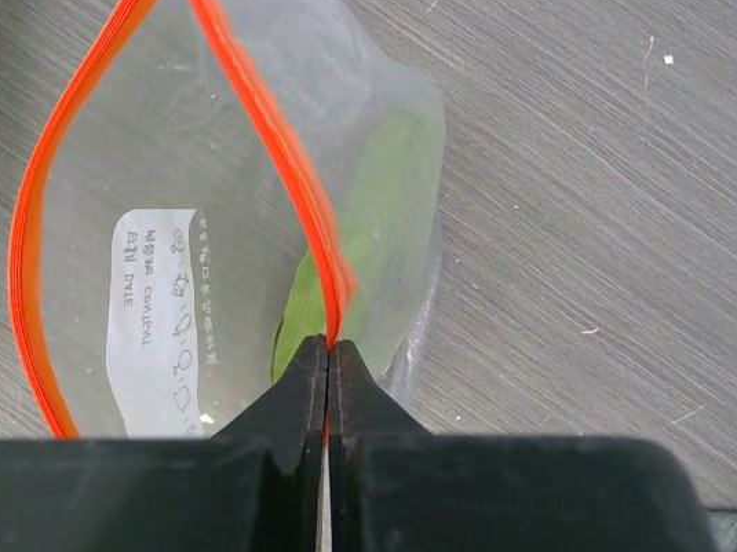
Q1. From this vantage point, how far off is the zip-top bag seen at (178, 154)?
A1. Maybe 36.3 cm.

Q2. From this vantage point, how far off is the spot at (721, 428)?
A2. Maybe 39.6 cm.

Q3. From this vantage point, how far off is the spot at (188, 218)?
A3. Maybe 36.1 cm.

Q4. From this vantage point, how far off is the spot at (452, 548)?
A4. Maybe 3.1 cm.

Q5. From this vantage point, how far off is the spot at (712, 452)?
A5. Maybe 39.3 cm.

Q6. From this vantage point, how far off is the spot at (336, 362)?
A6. Maybe 12.3 cm.

